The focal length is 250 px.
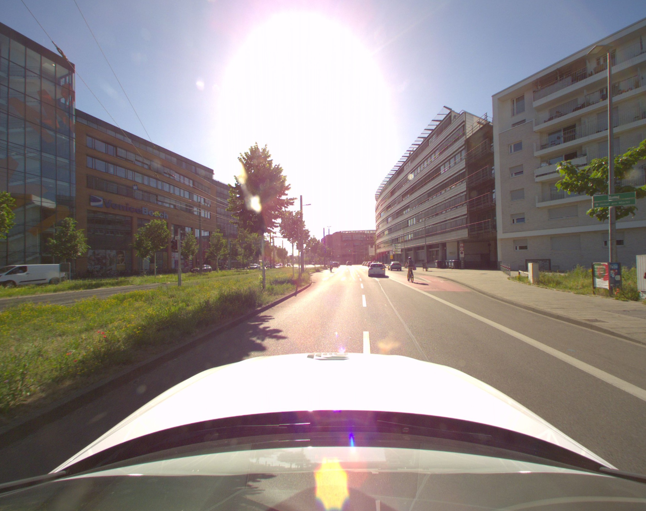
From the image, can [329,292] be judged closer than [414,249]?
Yes

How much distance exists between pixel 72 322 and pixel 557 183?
65.6 feet

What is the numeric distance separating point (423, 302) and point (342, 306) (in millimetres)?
3063

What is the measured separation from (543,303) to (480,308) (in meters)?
1.99

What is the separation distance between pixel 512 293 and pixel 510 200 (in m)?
25.2

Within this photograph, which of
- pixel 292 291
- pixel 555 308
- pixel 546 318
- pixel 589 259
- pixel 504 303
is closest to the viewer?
pixel 546 318

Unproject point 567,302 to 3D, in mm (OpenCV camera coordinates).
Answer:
(7807, 1469, 7969)

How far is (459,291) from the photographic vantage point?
41.2 feet

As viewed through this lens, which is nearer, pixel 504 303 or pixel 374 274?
pixel 504 303

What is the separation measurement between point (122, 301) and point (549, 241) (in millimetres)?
36637

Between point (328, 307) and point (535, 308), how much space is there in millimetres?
6236

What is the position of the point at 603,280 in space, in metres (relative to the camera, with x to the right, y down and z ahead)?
(9.77, 0.87, 8.71)

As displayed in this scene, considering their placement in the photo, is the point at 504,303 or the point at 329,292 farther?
the point at 329,292

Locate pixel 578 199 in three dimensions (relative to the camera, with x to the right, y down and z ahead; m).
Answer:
(24.94, -5.39, 24.47)

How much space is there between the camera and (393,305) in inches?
340

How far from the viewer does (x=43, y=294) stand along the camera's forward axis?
1401 cm

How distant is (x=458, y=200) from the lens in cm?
3729

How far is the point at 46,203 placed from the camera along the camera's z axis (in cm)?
3216

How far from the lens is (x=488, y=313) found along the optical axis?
713cm

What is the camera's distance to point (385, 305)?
838 centimetres

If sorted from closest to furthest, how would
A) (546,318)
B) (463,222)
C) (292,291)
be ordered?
(546,318), (292,291), (463,222)

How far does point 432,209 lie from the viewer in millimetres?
45333

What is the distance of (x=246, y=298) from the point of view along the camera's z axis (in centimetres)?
808
